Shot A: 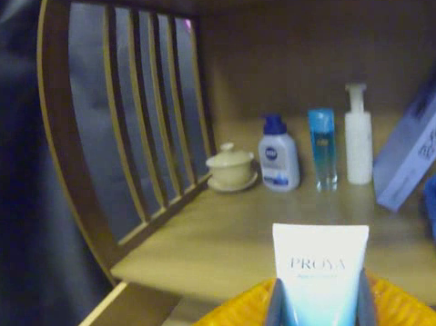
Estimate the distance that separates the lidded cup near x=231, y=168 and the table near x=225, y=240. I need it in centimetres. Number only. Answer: 16.3
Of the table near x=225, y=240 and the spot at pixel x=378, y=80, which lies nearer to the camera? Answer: table near x=225, y=240
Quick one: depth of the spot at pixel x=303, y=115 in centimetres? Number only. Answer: 51.3
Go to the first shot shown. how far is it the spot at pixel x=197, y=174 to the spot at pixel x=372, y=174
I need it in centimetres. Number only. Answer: 31.0
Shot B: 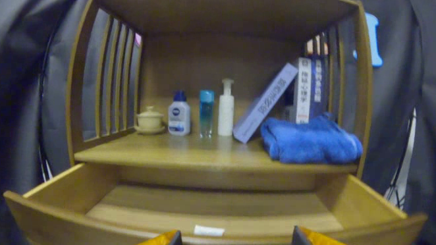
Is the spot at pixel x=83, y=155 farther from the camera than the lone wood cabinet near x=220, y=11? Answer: Nope
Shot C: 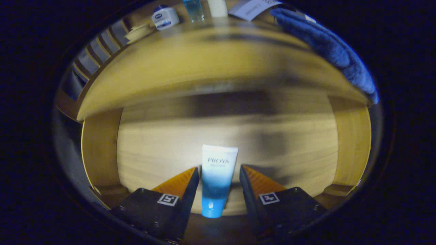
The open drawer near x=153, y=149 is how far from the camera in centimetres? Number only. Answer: 16.4
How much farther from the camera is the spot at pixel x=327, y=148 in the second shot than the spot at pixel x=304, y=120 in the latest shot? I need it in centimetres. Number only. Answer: 15.8
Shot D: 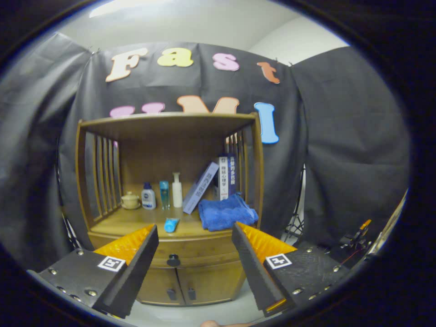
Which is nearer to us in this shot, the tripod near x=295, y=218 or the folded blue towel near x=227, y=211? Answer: folded blue towel
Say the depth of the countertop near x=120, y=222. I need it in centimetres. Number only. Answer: 39.9
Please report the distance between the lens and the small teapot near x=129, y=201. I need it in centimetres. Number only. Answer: 54.9
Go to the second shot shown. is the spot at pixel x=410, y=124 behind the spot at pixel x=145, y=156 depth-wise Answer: Yep
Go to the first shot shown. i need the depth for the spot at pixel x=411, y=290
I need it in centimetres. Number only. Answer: 20.0
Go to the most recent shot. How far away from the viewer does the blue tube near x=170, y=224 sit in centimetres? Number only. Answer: 38.8
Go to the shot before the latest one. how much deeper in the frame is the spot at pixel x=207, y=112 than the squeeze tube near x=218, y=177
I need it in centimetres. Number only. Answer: 4.1
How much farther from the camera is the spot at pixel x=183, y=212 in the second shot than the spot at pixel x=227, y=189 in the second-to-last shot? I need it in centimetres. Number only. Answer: 24.0
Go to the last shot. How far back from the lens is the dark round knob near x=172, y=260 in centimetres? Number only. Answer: 32.4
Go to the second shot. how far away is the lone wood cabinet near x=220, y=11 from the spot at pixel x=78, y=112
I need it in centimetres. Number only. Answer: 41.3
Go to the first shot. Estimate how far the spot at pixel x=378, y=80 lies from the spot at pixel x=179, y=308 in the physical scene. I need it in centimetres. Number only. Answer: 53.2
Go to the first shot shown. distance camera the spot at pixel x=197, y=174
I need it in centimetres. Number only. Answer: 55.1
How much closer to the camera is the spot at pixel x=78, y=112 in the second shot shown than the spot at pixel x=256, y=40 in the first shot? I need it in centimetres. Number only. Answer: 14.2
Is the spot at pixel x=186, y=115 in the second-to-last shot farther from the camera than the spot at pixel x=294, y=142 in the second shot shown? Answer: Nope
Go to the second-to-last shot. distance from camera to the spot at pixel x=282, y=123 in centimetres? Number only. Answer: 16.9
